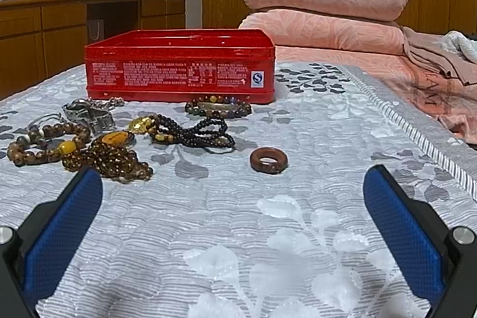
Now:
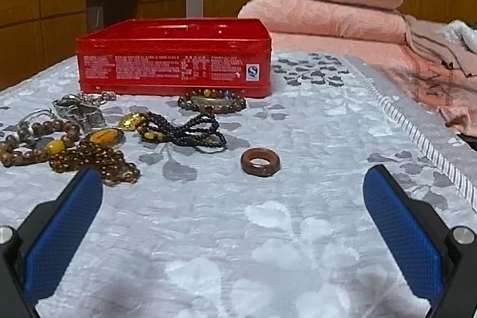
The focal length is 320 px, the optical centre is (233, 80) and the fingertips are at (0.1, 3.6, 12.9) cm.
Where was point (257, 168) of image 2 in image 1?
[266, 166]
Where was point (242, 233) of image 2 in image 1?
[255, 223]
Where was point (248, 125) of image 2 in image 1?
[255, 128]
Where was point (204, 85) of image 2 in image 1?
[210, 91]
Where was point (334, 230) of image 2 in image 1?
[343, 219]
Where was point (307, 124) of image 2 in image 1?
[312, 127]
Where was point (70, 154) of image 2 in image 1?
[82, 154]
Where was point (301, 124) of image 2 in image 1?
[306, 127]
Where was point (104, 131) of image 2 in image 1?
[115, 133]
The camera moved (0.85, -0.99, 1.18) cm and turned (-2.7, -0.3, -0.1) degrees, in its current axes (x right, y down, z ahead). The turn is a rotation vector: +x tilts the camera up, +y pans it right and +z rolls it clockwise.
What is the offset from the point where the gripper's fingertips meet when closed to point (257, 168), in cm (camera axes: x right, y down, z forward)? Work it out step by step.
Same point in image 1: (266, 166)
Lens distortion: small
With the camera's turn undone = (266, 166) rotated by (2.7, 0.3, 0.1) degrees = (267, 150)
Shift in y = 150 - 168 = -18 px
Pixels from centre = 150 - 80 = 70 px
Depth = (focal length * move down - pixels from centre * move ahead) / shift = (320 * (-0.99) - 70 * 1.18) / (-18) = (-316.8 - 82.6) / (-18) = -399.4 / (-18) = 22.2 cm
Right of the camera ≈ 1.8 cm
Down from the camera ≈ 6.3 cm
From the fingertips = (right, down, depth) - fingertips = (1.8, 6.3, 22.2) - (0.1, 3.6, 12.9) = (1.7, 2.7, 9.3) cm
Between the fingers? no
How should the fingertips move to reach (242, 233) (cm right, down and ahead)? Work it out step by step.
Same point in image 1: (255, 223)
Lens distortion: large, but it has little effect on this depth
With the camera's turn undone = (255, 223) rotated by (2.7, 0.3, 0.1) degrees = (256, 205)
Shift in y = 205 - 233 = -28 px
Pixels from centre = 205 - 80 = 125 px
Depth = (focal length * move down - pixels from centre * move ahead) / shift = (320 * (-0.99) - 125 * 1.18) / (-28) = (-316.8 - 147.5) / (-28) = -464.3 / (-28) = 16.6 cm
Right of the camera ≈ 0.5 cm
Down from the camera ≈ 8.6 cm
From the fingertips = (right, down, depth) - fingertips = (0.5, 8.6, 16.6) - (0.1, 3.6, 12.9) = (0.4, 5.0, 3.7) cm
Between the fingers? no
